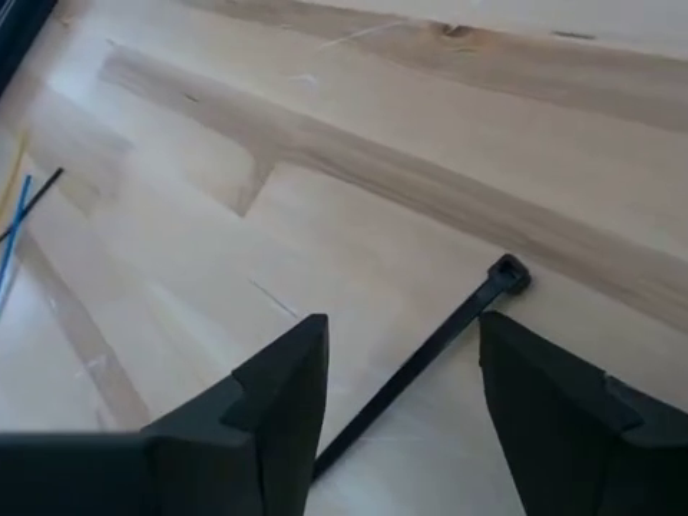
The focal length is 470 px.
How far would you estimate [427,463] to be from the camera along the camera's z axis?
0.341 feet

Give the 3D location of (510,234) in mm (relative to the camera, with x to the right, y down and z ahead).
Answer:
(40, -6, 108)

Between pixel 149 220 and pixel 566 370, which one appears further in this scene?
pixel 149 220

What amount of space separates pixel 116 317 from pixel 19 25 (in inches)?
11.87

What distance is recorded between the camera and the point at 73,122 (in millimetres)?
272

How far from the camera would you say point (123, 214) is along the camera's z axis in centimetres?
21.2

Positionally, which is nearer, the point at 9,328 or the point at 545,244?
the point at 545,244

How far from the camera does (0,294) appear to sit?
0.264 meters

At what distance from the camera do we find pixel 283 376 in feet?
0.234

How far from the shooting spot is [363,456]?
11.4cm

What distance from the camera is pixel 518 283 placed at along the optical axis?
102 millimetres

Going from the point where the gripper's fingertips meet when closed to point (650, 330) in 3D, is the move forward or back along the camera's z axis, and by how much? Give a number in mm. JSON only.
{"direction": "back", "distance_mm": 22}

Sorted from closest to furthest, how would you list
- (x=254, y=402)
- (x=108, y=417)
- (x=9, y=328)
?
(x=254, y=402) → (x=108, y=417) → (x=9, y=328)

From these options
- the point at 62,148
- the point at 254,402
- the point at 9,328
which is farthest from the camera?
the point at 62,148

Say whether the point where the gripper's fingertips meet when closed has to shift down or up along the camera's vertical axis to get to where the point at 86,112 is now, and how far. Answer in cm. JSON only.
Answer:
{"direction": "up", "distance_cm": 9.9}

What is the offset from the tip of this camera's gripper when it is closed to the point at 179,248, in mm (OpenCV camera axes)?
(-79, -22, 72)

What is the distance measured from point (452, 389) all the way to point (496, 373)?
0.015 metres

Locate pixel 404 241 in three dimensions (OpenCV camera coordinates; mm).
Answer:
(16, -4, 124)

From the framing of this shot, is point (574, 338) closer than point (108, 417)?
Yes

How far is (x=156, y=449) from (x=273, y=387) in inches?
1.32

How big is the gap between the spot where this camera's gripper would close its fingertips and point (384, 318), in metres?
0.014

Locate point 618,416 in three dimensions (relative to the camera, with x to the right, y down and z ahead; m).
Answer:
(0.037, 0.021, 0.060)

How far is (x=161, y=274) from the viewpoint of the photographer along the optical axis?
7.20 inches

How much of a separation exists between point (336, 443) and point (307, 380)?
0.051 metres

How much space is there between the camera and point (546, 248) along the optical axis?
0.336ft

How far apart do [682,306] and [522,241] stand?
34mm

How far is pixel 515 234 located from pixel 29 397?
0.221 m
